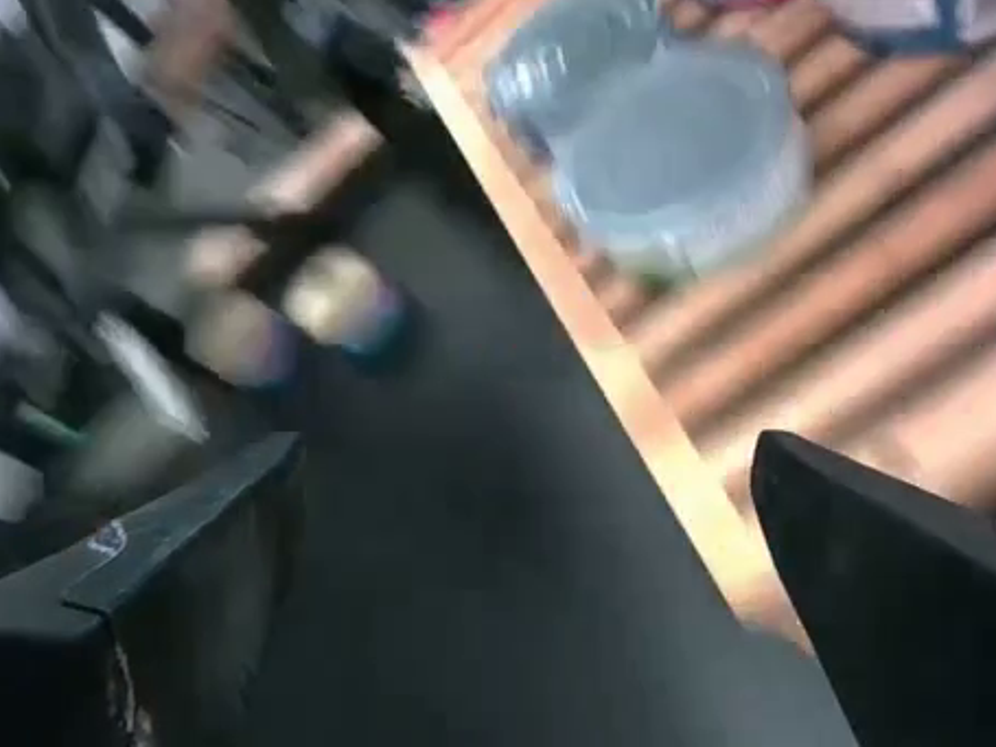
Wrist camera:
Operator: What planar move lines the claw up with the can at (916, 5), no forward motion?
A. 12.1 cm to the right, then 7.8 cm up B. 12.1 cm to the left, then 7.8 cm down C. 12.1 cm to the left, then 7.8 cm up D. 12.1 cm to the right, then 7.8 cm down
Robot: A.
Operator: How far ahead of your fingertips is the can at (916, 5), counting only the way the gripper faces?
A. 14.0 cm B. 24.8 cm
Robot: A.
